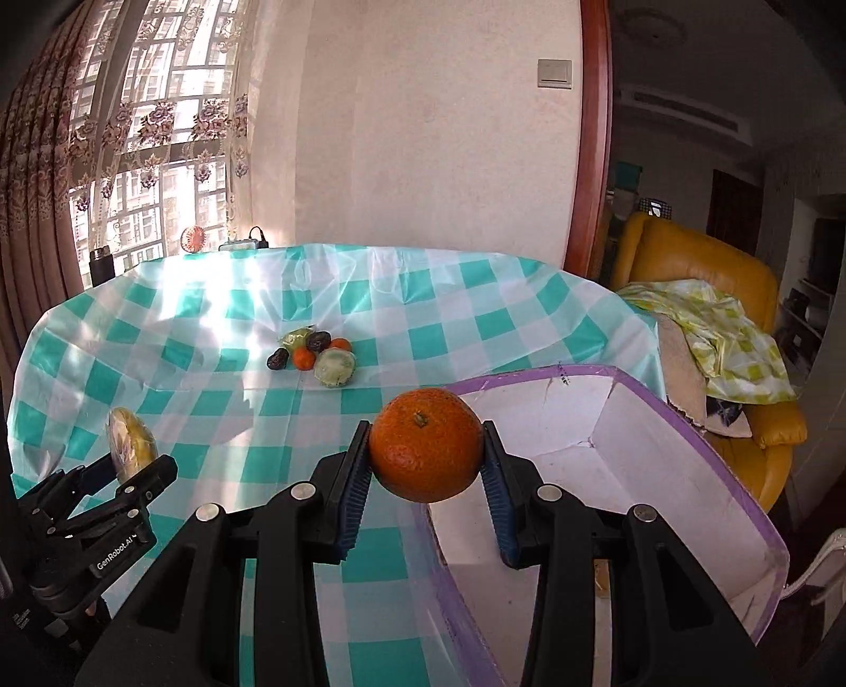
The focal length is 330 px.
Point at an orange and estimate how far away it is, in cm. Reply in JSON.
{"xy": [427, 435], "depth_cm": 9.7}
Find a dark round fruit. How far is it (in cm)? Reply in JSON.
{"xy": [277, 361], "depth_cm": 46.6}
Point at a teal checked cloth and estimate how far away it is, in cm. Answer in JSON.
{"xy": [174, 342], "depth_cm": 44.1}
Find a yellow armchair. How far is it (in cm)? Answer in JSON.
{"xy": [656, 249], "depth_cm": 102.3}
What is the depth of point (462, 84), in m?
0.66
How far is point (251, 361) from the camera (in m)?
0.49
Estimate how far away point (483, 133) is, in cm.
70.3
